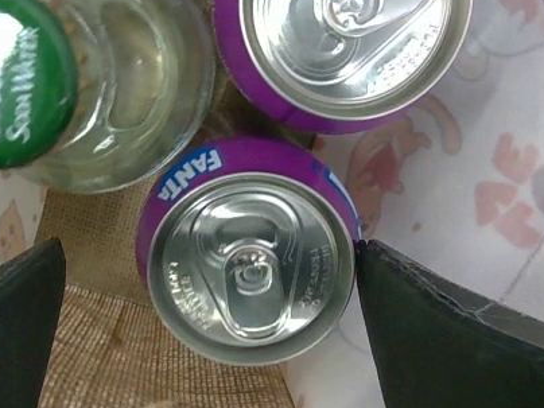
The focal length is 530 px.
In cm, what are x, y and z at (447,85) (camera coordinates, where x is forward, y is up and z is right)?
(17.9, 3.9, 5.7)

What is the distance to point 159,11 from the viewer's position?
0.11 m

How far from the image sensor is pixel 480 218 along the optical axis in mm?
158

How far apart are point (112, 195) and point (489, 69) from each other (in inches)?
6.37

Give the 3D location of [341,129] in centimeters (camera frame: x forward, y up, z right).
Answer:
(13.7, 1.9, 1.7)

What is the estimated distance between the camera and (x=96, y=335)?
0.663 feet

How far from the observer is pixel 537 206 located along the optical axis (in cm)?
14.4

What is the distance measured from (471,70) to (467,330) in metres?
0.10

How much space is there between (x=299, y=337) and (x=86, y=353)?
0.270ft

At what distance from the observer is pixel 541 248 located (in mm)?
138

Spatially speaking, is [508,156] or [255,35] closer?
[255,35]

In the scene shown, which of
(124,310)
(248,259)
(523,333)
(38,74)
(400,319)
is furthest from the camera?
(124,310)

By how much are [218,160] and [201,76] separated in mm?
24

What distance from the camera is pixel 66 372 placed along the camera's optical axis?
164 millimetres

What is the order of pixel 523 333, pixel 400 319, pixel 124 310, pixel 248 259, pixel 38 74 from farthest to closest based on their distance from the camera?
pixel 124 310, pixel 248 259, pixel 400 319, pixel 523 333, pixel 38 74

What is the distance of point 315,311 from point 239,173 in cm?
4.5

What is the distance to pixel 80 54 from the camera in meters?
0.07

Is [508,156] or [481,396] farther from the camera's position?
[508,156]

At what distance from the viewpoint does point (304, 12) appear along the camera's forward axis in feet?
0.39

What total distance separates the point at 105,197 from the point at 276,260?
124mm

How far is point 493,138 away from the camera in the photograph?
0.16m

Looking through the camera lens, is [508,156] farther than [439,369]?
Yes

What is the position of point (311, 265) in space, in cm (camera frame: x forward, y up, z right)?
(14.6, -1.7, 1.0)
